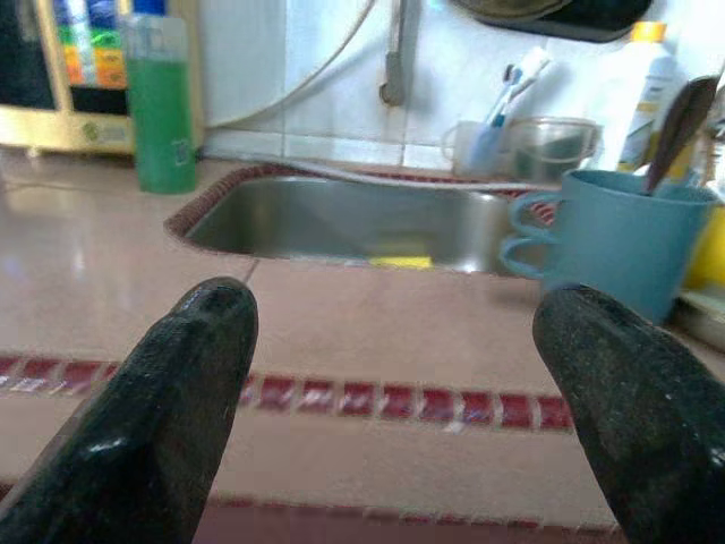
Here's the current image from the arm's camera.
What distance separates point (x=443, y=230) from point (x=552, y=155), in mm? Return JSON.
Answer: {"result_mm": 183}
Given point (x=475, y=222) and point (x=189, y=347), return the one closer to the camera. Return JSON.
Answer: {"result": "point (x=189, y=347)"}
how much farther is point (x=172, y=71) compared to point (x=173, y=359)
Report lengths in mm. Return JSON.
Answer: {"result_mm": 388}
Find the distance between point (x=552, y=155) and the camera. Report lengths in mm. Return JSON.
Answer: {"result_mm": 629}
